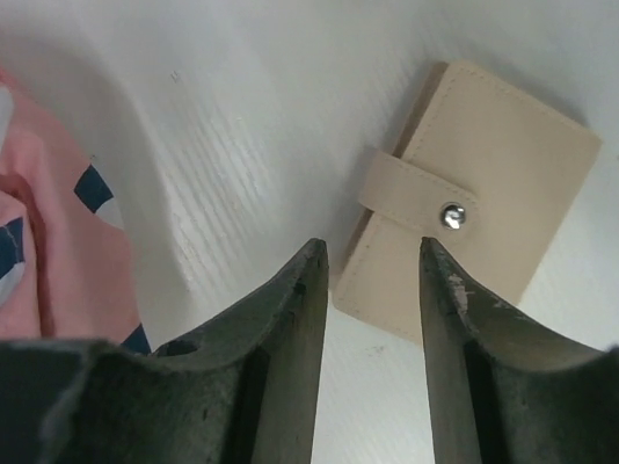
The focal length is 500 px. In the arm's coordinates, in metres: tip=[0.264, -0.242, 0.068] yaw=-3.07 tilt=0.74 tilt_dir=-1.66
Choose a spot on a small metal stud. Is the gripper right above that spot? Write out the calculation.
Small metal stud: pixel (454, 214)
Where the gripper would land: (358, 219)
Gap right in the image ≈ 0.035 m
Gap up in the image ≈ 0.002 m
Image right, in the arm's axes = (cos(yaw), sin(yaw)) = (cos(-3.07), sin(-3.07)) = (-0.997, -0.072)
Image up, in the arm's axes = (-sin(yaw), cos(yaw)) = (0.072, -0.997)
Move = gap right × image right + gap up × image up = 0.035 × (-0.997, -0.072) + 0.002 × (0.072, -0.997) = (-0.035, -0.005) m
Target = tip + move = (0.264, -0.242) + (-0.035, -0.005) = (0.229, -0.247) m
Length of the move = √((-0.035)² + (-0.005)²) = 0.035 m
Lined up (within 0.02 m)? 0.035 ≥ 0.02, so no
